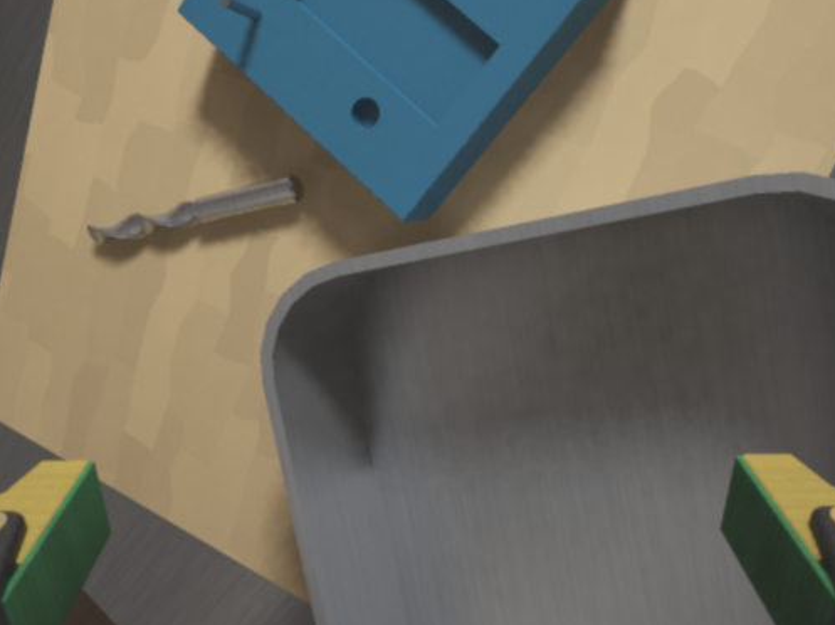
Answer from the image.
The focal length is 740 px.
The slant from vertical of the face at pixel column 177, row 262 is 90 deg.
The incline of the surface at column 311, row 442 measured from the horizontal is 90 deg.
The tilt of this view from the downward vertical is 20 deg.
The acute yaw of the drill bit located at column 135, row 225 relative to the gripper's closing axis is 10 deg.
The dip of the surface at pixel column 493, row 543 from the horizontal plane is 0 deg.
